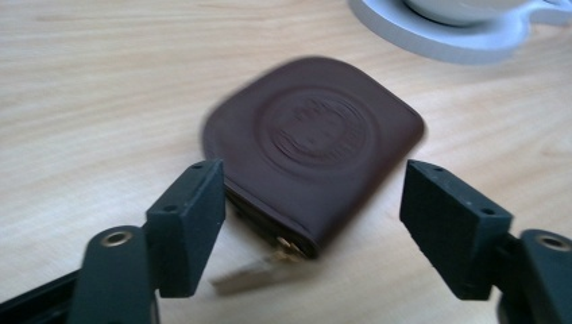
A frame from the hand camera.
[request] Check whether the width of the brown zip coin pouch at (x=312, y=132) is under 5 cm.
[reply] No
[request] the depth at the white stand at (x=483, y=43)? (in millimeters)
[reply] 243 mm
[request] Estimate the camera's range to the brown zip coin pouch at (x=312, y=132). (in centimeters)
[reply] 14.3 cm
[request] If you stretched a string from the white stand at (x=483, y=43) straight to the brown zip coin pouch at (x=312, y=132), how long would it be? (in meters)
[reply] 0.201 m
